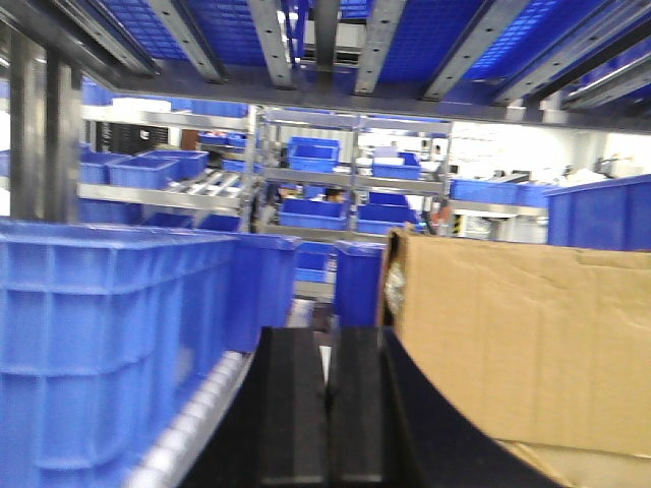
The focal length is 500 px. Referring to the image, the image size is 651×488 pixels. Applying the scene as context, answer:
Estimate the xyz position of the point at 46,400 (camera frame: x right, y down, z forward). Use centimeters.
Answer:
(-16.1, 10.1, 29.8)

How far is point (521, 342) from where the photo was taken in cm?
39.9

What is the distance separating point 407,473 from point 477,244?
0.35 m

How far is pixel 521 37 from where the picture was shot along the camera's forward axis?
2.668 feet

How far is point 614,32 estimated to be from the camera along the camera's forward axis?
0.71 metres

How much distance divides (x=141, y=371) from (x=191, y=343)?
15.2cm

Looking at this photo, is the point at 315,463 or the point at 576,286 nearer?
the point at 315,463

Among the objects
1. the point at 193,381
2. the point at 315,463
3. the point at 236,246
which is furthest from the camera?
the point at 236,246

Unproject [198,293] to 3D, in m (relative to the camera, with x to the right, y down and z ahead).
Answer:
(-0.128, 0.069, 0.527)

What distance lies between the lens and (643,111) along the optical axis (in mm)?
1030

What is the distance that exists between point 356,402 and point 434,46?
34.49 inches

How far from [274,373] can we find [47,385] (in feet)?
0.85

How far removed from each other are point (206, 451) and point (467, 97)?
42.20 inches

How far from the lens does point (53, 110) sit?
954 millimetres

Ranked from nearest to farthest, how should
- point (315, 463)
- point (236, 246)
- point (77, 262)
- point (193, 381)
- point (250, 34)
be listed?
point (315, 463)
point (77, 262)
point (193, 381)
point (236, 246)
point (250, 34)

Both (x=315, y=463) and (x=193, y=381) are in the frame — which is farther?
(x=193, y=381)

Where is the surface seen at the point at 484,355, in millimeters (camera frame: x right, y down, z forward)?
(129, 102, 403)

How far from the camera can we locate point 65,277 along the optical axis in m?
0.29

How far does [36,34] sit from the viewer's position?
827 millimetres

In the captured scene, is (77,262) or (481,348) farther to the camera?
(481,348)

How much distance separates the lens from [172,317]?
17.27 inches

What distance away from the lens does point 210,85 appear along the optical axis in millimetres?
1088

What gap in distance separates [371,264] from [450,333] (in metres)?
0.45
